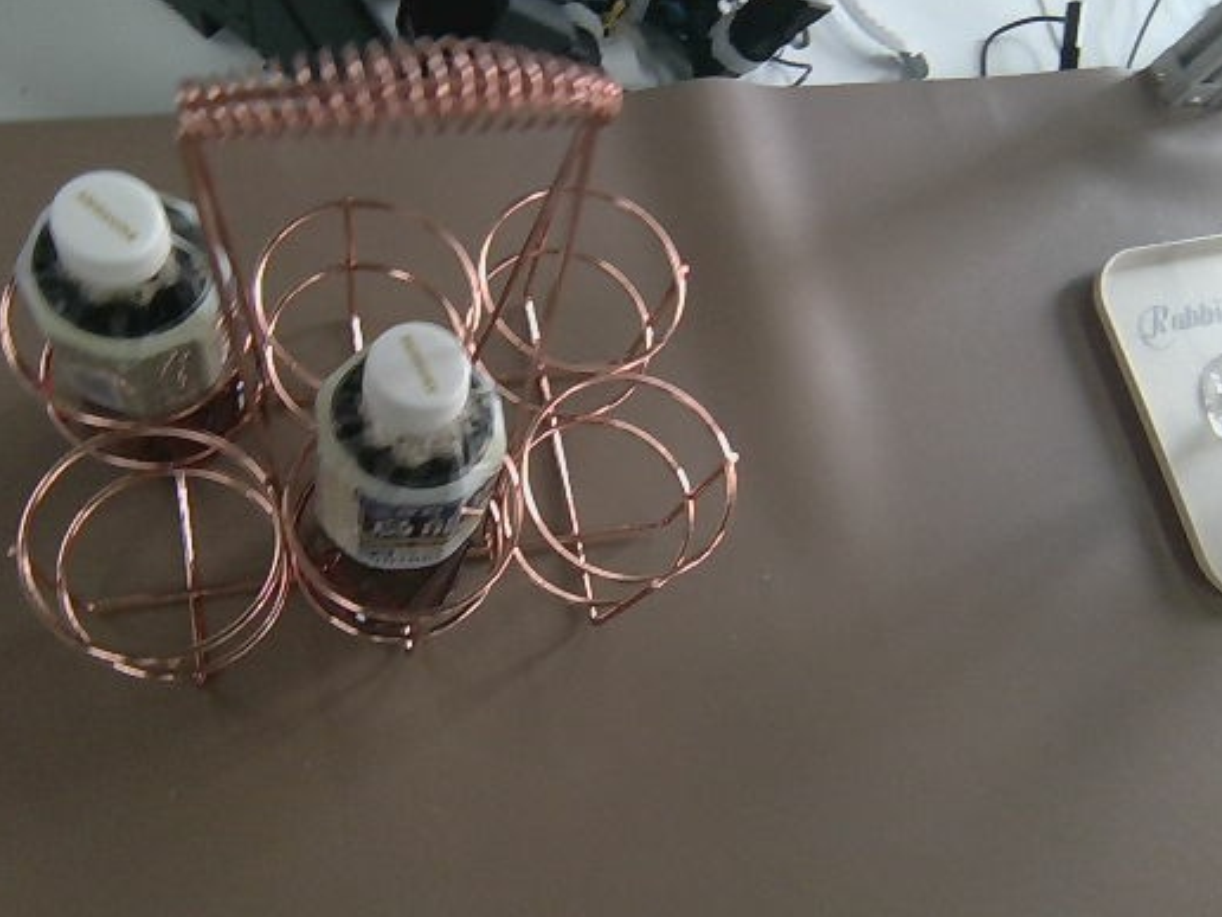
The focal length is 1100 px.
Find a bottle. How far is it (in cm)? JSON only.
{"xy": [410, 413], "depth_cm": 37.0}
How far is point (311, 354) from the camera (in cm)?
60.6
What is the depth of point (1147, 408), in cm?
68.0
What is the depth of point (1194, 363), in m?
0.703
